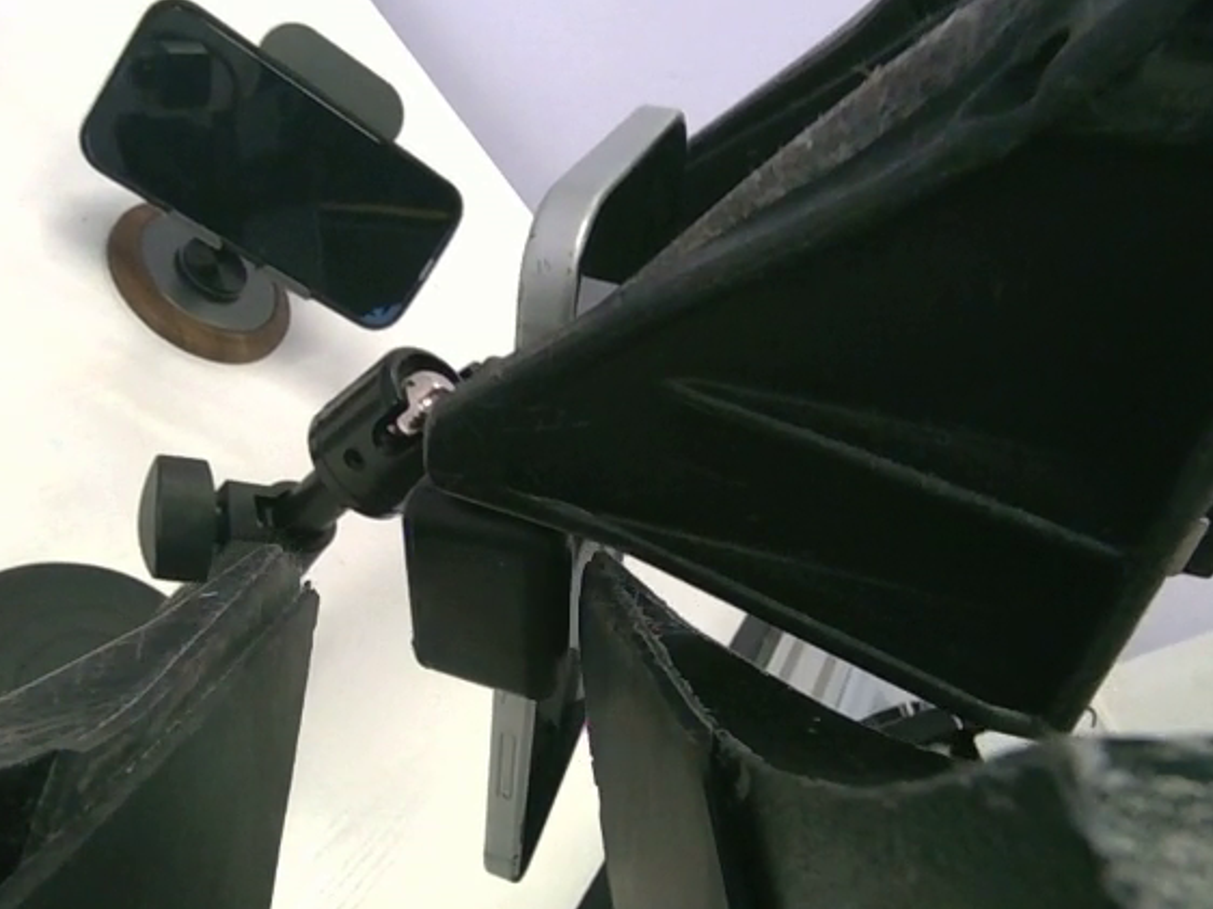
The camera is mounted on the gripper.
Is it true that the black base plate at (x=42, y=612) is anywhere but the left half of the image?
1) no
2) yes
1) no
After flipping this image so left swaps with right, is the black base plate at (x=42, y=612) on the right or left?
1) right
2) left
1) right
